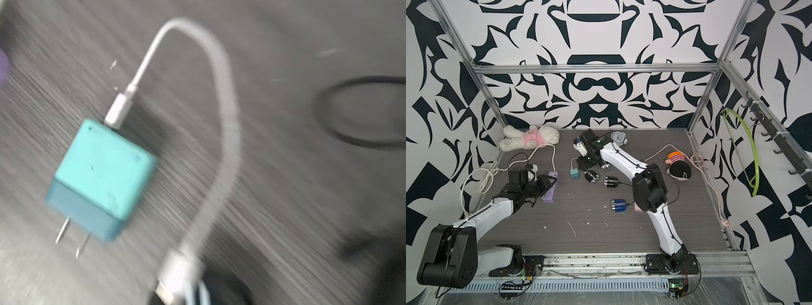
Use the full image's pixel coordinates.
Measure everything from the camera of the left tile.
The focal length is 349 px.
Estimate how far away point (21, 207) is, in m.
0.204
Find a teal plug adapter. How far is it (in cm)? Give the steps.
Pixel: (102, 186)
Opposite edges: (77, 224), (124, 137)
Apparent span = sqrt((124 - 77)^2 + (224 - 137)^2) = 99 px
Physical span: about 4.4 cm
Distance from the camera = focal length * physical span / apparent span = 349 * 4.4 / 99 = 15.5 cm
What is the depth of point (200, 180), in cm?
18.8
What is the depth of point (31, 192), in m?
0.203
